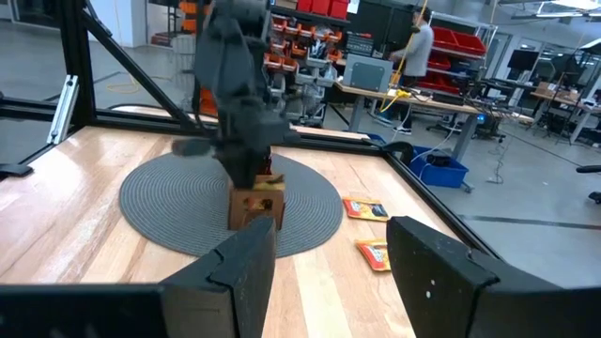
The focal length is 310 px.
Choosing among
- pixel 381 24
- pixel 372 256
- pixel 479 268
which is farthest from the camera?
pixel 381 24

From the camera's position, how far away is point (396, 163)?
0.751 meters

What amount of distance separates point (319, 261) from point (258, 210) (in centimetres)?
11.3

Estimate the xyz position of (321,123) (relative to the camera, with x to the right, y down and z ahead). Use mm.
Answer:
(138, -326, 2214)

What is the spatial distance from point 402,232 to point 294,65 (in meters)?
2.109

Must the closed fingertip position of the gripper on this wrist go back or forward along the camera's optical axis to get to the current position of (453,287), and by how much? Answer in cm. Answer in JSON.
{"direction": "back", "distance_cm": 4.3}

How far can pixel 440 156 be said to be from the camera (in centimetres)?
256.9

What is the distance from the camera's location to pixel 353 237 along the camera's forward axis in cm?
47.1

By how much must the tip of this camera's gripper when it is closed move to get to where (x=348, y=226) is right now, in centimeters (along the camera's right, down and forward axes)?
(6.4, 7.6, 38.2)

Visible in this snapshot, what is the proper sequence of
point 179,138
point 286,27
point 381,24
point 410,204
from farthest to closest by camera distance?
point 381,24, point 286,27, point 179,138, point 410,204

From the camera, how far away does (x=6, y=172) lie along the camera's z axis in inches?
17.46

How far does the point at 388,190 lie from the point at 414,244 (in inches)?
22.64

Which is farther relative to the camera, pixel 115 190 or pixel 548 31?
pixel 548 31

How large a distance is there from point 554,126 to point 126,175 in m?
5.881

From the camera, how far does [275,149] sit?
72.8 cm

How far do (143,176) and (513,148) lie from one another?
15.762 feet

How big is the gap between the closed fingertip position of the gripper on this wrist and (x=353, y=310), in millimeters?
279

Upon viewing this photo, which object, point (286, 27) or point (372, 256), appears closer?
point (372, 256)

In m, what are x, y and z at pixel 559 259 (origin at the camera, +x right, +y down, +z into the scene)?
(1.625, 0.580, 1.902)

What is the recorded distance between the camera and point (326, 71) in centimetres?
212.5

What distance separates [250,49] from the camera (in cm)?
39.3

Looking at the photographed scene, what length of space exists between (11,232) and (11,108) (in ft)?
1.387

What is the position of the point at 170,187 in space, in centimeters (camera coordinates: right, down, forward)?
(-21.8, 3.2, 49.8)

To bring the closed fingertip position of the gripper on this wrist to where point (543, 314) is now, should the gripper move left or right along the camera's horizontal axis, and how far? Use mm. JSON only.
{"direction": "right", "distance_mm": 25}

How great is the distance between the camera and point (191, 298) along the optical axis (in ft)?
0.135

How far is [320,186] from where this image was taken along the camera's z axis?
1.962 feet

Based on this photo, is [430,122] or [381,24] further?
[430,122]
